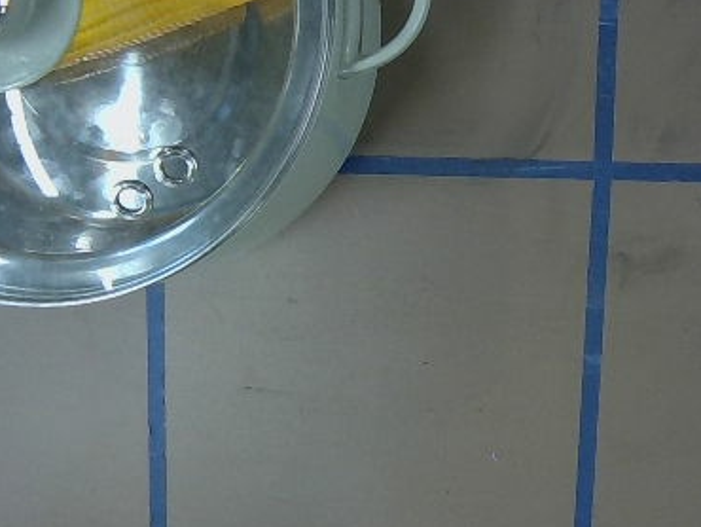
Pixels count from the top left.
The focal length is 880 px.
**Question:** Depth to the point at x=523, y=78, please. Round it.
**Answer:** About 0.45m

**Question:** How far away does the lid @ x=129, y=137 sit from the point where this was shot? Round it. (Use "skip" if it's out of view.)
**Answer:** About 0.44m

